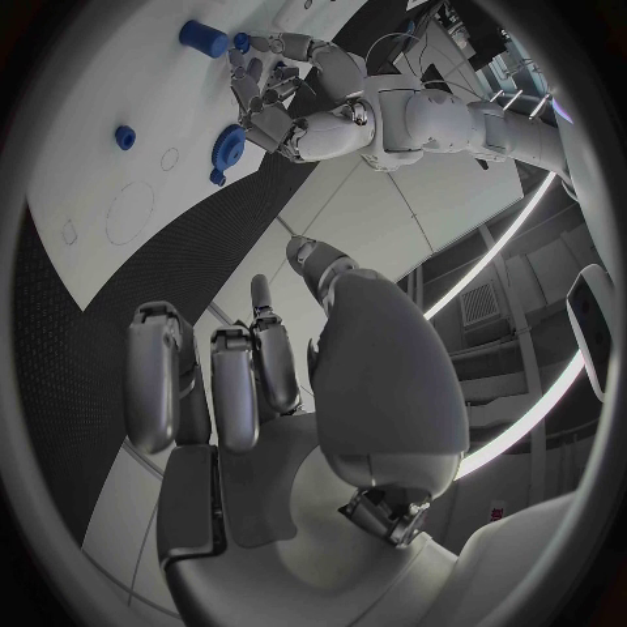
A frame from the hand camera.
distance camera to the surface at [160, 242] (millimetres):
210
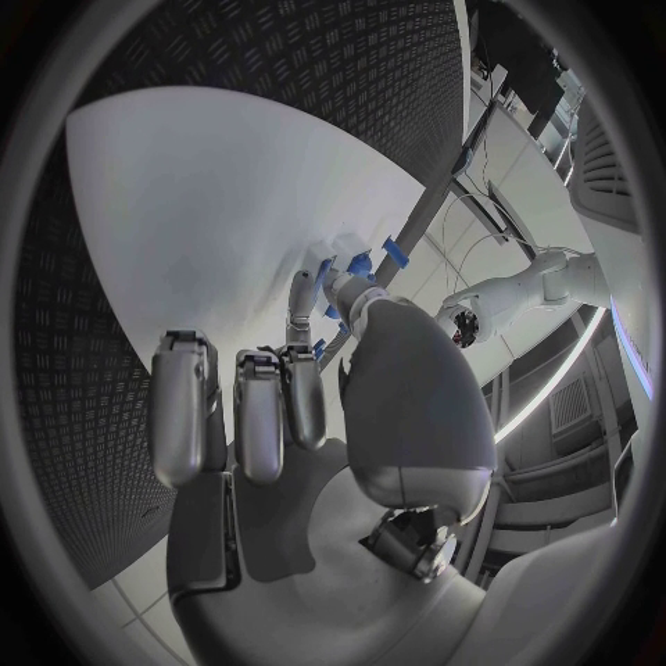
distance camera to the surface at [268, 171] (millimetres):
62
